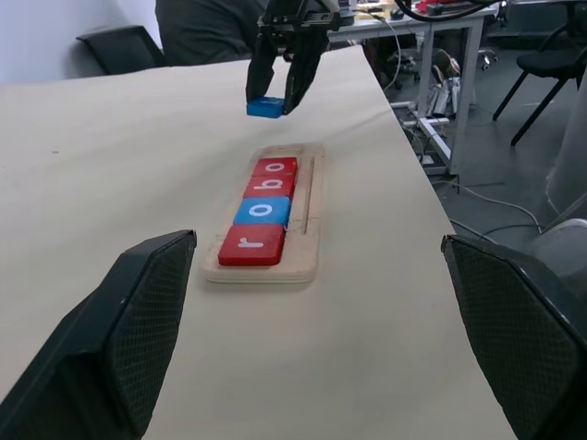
**From this vantage point, how far off is point (514, 348)? A rough figure will do.**
0.07 meters.

**For point (556, 399) and point (313, 221), which is farther from the camera?**
Point (313, 221).

**Locate a blue block with one point.**
(267, 106)

